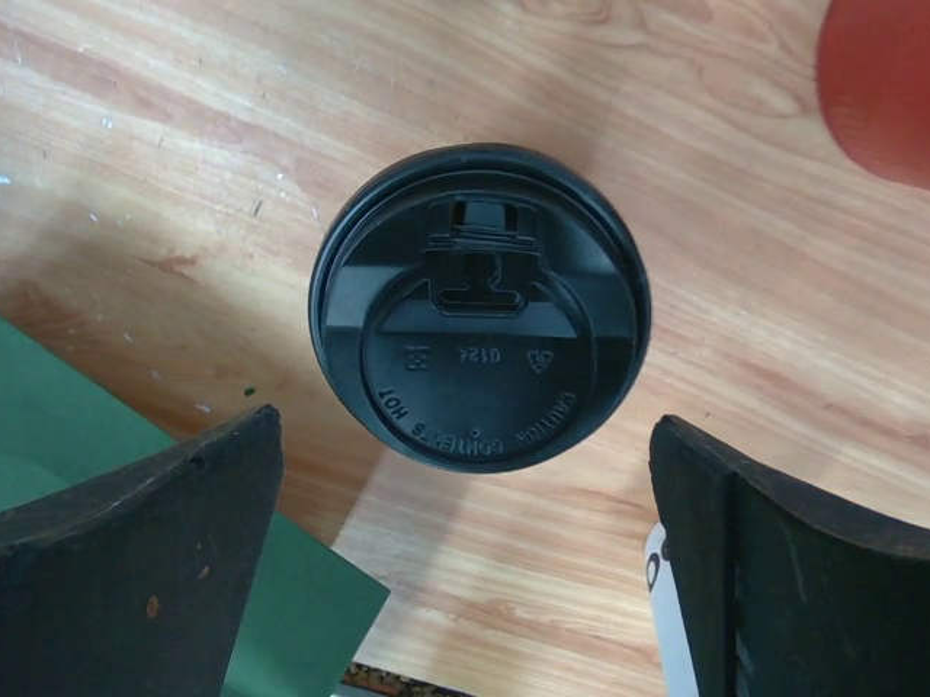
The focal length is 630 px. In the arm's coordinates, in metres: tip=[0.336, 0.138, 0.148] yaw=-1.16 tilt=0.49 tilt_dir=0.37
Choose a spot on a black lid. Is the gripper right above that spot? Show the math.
Black lid: at (480, 289)
Spot straight below the gripper: (465, 406)
Offset right in the picture ~ 0.005 m
Offset up in the picture ~ 0.031 m
Picture right, in the arm's axes = (cos(yaw), sin(yaw)) = (cos(-1.16), sin(-1.16)) = (0.399, -0.917)
Picture up, in the arm's axes = (-sin(yaw), cos(yaw)) = (0.917, 0.399)
Move = offset right * picture right + offset up * picture up = 0.005 * (0.399, -0.917) + 0.031 * (0.917, 0.399) = (0.030, 0.008) m
Target = tip + move = (0.336, 0.138) + (0.030, 0.008) = (0.366, 0.146) m
Length of the move = sqrt(0.030**2 + 0.008**2) = 0.031 m
Lined up (within 0.02 m)? 0.031 >= 0.02, so no
